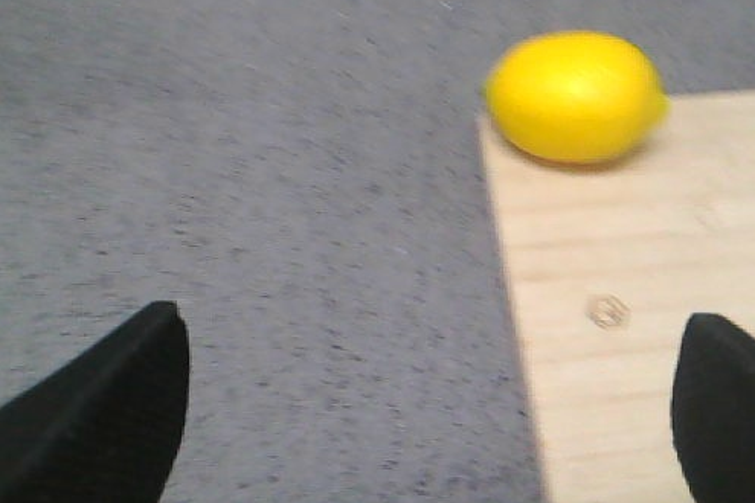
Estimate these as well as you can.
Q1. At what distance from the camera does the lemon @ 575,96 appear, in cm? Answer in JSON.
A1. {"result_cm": 35.1}

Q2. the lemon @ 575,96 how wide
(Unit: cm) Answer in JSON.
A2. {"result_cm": 8.8}

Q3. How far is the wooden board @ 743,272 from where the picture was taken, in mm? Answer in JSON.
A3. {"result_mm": 349}

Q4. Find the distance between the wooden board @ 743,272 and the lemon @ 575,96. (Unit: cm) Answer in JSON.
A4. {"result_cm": 11.2}

